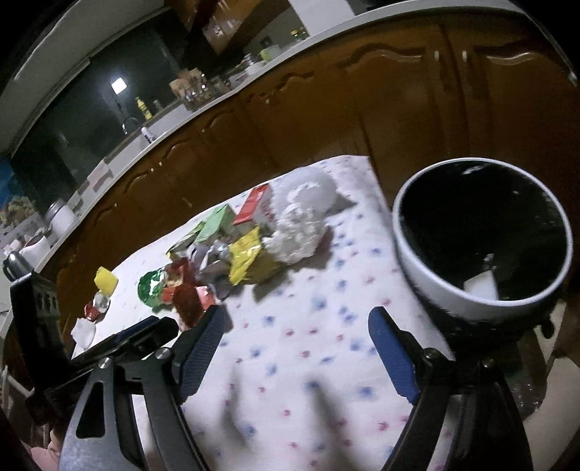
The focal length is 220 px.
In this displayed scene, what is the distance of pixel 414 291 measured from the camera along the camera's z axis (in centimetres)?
16.8

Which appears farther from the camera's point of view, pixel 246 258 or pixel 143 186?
pixel 143 186

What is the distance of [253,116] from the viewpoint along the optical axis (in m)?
1.279

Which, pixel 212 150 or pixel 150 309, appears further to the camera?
pixel 212 150

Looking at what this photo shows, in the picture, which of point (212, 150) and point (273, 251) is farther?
point (212, 150)

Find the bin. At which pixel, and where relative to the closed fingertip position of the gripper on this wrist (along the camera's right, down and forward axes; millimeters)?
(417, 268), offset (92, -22, 21)

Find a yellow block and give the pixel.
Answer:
(106, 283)

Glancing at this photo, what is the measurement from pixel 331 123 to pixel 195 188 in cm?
100.6

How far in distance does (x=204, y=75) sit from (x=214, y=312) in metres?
1.986

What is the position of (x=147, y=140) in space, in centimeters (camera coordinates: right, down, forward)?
(-116.9, -86.7, 133.0)

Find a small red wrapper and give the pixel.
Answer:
(92, 311)

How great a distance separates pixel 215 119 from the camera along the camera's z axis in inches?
48.29

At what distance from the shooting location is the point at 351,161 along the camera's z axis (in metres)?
0.387

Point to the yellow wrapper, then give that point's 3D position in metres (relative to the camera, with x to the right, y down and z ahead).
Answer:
[247, 257], at (-0.048, 0.009, 0.222)

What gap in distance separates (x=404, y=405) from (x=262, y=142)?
163.4 cm

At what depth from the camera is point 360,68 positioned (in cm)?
47.7

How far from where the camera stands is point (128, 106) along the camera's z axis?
4.106 ft

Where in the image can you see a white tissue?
(83, 332)

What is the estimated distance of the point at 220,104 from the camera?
119.2 centimetres

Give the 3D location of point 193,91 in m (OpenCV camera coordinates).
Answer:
(-0.804, -1.250, 1.304)

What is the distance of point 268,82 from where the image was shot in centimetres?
86.6

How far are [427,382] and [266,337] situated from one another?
0.160 metres
